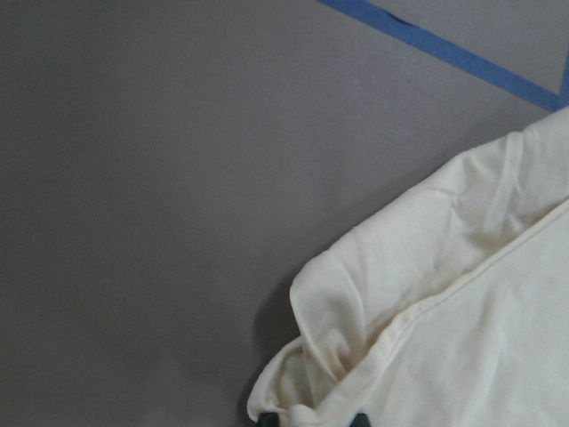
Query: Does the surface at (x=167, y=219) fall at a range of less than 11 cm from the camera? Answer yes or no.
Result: No
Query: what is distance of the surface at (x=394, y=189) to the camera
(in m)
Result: 0.176
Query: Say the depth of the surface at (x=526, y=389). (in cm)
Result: 18.1
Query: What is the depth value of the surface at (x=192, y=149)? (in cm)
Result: 15.7
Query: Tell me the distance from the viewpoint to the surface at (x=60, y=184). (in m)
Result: 0.146
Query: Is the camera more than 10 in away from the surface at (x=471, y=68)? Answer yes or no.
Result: No
